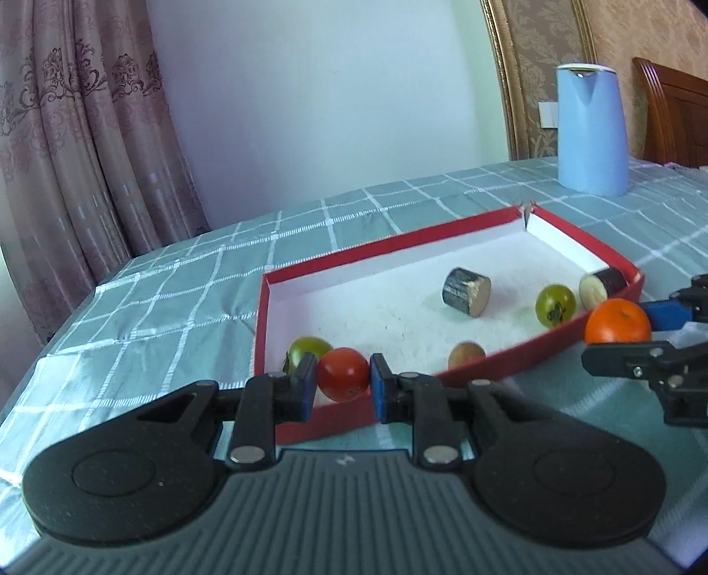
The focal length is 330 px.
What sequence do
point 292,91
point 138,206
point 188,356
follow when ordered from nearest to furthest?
point 188,356 → point 138,206 → point 292,91

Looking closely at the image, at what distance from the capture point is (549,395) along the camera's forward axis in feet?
0.560

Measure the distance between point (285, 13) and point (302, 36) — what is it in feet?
0.403

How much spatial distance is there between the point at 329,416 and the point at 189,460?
0.131m

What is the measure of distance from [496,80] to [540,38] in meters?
0.242

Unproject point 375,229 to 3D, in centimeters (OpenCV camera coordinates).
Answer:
(4.4, -7.3, 46.8)

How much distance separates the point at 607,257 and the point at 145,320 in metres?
0.531

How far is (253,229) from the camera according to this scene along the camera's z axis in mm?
603

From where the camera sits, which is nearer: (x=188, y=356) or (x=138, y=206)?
(x=188, y=356)

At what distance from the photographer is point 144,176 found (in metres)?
1.029

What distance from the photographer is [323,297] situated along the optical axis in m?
0.331

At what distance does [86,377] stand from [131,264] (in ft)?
1.310

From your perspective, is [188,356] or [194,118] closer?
[188,356]

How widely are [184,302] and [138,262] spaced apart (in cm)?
32.5

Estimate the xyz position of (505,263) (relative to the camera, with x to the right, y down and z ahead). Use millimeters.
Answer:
(166, -17, 313)

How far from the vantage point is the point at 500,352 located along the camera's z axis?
174mm

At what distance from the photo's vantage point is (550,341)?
180 mm

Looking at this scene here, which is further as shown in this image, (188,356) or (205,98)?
(205,98)

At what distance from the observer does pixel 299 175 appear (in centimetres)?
119.5

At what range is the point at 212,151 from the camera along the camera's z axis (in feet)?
3.855

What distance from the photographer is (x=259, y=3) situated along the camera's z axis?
0.857 m

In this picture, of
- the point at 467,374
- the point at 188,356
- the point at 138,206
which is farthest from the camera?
the point at 138,206

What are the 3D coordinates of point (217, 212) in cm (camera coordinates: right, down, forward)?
(-53.9, -29.0, 130.5)
